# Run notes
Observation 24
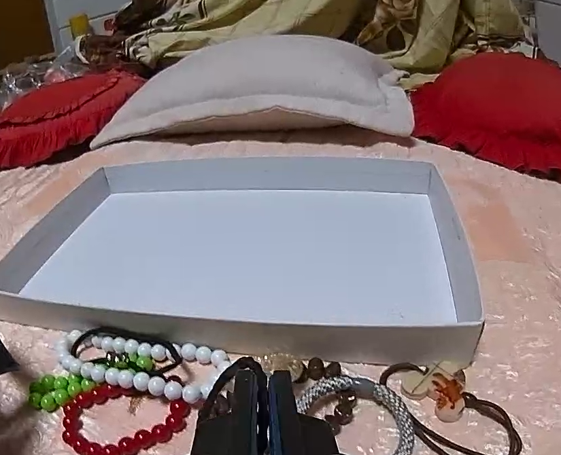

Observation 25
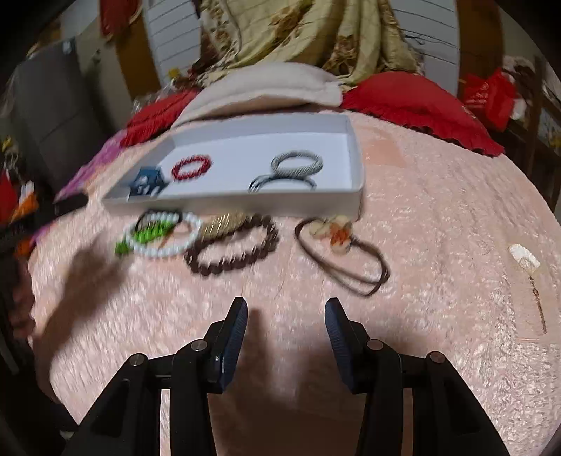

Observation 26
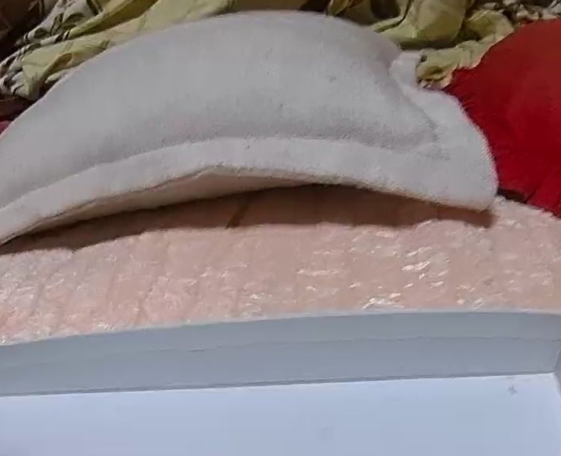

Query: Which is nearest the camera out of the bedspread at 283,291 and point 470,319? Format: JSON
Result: {"result": "point 470,319"}
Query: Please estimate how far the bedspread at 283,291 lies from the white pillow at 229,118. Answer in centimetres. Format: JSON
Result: {"result_cm": 10.6}
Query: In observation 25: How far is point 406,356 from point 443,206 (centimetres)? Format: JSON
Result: {"result_cm": 18.0}
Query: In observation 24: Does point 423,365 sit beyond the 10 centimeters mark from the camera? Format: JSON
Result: {"result": true}
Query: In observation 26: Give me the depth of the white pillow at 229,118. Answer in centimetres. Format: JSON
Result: {"result_cm": 27.8}
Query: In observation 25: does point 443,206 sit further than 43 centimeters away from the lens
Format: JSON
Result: {"result": false}
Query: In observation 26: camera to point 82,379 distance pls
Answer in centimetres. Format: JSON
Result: {"result_cm": 20.3}
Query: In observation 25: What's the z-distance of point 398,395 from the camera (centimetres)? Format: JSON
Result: {"result_cm": 4.8}
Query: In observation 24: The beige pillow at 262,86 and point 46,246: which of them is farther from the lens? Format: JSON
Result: {"result": "beige pillow at 262,86"}
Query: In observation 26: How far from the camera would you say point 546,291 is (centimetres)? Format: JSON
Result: {"result_cm": 21.8}
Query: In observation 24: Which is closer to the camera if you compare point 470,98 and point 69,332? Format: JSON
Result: {"result": "point 69,332"}
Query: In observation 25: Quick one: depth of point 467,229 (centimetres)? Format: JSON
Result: {"result_cm": 15.2}
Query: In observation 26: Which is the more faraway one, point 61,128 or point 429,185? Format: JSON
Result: {"result": "point 61,128"}
